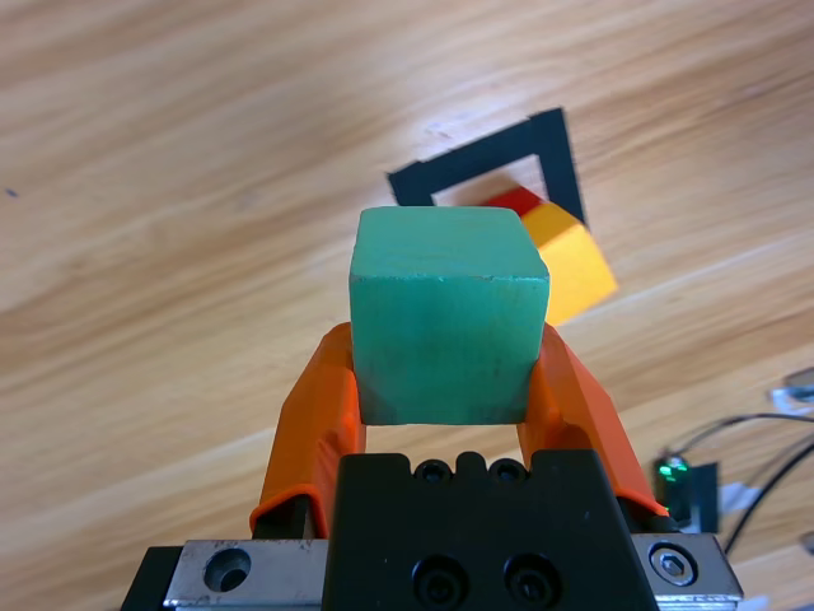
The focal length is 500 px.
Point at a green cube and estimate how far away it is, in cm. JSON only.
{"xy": [445, 312], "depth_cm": 10.2}
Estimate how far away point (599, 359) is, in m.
0.344
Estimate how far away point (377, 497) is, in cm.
7.2
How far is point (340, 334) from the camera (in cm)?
12.8
